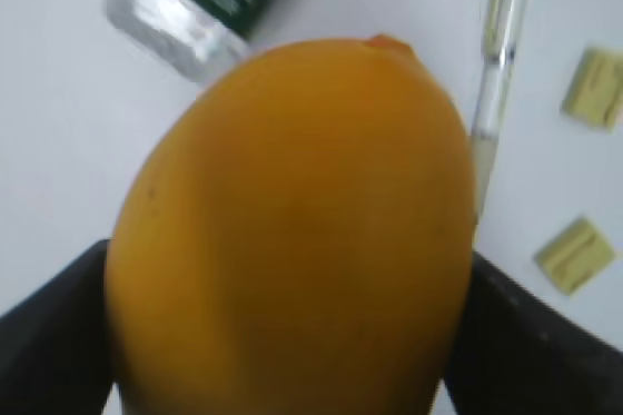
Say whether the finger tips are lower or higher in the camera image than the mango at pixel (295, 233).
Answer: Lower
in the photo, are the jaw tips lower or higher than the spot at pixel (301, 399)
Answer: Higher
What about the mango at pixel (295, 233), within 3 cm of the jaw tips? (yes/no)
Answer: No
